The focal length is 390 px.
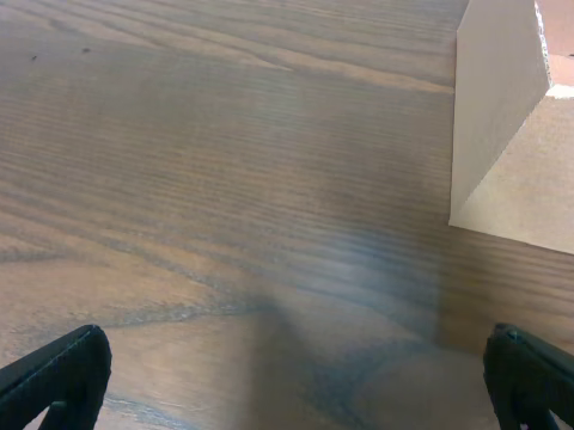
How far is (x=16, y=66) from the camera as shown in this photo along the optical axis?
29.0cm

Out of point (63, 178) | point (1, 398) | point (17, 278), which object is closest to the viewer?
point (1, 398)

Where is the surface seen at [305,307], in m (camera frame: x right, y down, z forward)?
(0.009, 0.047, 0.197)

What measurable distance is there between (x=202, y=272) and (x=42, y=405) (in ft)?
0.427

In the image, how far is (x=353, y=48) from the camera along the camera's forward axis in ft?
1.009

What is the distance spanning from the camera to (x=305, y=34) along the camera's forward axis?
0.316 m

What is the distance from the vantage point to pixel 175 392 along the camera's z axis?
176 millimetres

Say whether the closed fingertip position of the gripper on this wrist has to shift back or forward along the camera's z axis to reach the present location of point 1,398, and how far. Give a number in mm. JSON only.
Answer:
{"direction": "back", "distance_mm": 28}

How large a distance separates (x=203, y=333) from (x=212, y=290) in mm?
22

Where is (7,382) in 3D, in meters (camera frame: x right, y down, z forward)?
(-0.050, 0.030, 0.069)

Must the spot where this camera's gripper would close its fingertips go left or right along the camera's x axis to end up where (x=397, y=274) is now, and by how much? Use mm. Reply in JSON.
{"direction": "right", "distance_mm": 58}

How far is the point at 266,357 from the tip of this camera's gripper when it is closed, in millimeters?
96

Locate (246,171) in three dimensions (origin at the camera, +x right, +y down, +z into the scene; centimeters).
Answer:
(-2.5, -2.7, 24.2)

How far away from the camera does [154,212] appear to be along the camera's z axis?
0.739 ft

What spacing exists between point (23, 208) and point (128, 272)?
3.15 inches

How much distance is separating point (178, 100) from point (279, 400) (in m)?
0.205

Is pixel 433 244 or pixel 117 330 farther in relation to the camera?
pixel 433 244

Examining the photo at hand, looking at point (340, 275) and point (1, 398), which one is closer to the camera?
point (1, 398)

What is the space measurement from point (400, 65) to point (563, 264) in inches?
7.11

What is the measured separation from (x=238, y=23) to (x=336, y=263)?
228mm

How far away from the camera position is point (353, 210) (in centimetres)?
22.8

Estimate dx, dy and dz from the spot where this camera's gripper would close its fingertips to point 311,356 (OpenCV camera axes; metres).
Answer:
(0.010, 0.033, 0.090)

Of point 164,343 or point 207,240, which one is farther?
point 207,240

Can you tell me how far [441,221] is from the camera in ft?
0.739

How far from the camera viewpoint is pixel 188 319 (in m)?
0.193

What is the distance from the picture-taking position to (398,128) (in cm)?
26.3

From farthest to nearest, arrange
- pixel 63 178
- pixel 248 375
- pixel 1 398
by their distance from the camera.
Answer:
pixel 63 178
pixel 248 375
pixel 1 398
